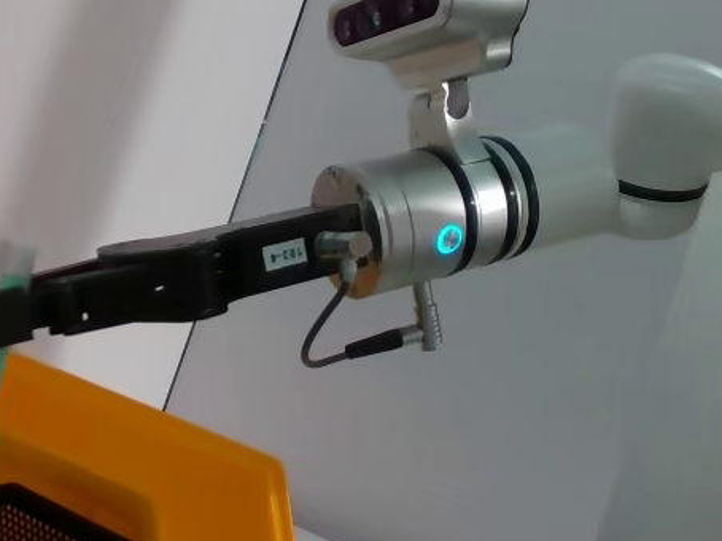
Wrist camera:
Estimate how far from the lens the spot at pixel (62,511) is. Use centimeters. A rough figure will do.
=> 38 centimeters
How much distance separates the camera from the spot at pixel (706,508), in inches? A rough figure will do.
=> 104 inches
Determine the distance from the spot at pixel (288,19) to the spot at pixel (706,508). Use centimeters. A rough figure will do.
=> 220 centimeters
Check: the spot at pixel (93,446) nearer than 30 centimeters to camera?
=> Nope
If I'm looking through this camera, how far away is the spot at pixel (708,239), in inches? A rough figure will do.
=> 105 inches
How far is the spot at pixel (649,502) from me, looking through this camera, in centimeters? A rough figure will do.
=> 268 centimeters
